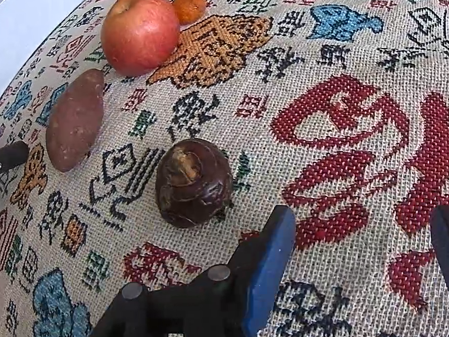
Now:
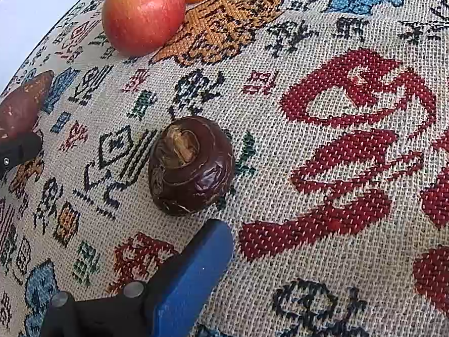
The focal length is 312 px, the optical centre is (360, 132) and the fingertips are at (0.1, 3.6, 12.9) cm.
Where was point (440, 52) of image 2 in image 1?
[414, 78]
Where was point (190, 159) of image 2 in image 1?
[195, 177]
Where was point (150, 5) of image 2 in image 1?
[148, 29]
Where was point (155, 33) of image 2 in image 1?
[152, 55]
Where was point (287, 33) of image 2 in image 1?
[275, 58]
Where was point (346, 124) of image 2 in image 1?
[330, 145]
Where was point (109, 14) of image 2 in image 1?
[109, 36]
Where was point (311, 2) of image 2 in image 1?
[297, 27]
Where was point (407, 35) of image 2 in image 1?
[384, 62]
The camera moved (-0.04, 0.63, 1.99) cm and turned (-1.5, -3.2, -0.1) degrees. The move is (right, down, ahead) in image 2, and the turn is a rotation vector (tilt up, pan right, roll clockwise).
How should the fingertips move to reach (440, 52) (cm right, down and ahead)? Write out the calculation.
In image 1: (414, 78)
Lens distortion: too large to triangulate
Depth by eye ≈ 16.0 cm
Right of the camera ≈ 4.3 cm
Down from the camera ≈ -4.3 cm
From the fingertips = (right, down, depth) − fingertips = (4.3, -4.3, 16.0) − (0.1, 3.6, 12.9) = (4.2, -7.9, 3.1) cm
Would the fingertips close on that exact spot? no
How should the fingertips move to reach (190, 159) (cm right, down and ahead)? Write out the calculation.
In image 1: (195, 177)
Lens distortion: large, but it mostly cancels out here
Corrected for the turn = (195, 177) rotated by (1.5, 3.2, 0.1) degrees = (217, 167)
Disparity in x = 217 − 190 = 27 px
Pixels from centre = 217 − 360 = -143 px
Depth = (focal length × move right − pixels from centre × move ahead) / disparity = (312 × (-0.04) − (-143) × 1.99) / 27 = (-12.48 − (-284.57)) / 27 = 272.09 / 27 = 10.1 cm
Right of the camera ≈ -6.2 cm
Down from the camera ≈ 1.0 cm
From the fingertips = (right, down, depth) − fingertips = (-6.2, 1.0, 10.1) − (0.1, 3.6, 12.9) = (-6.3, -2.6, -2.8) cm
Would the fingertips close on that exact spot? no
